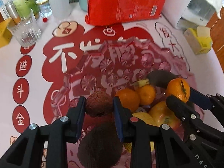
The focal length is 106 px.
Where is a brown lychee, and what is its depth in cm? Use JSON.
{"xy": [98, 104], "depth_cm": 10.3}
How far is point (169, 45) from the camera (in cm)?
27.3
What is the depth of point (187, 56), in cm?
26.1
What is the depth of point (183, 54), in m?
0.263
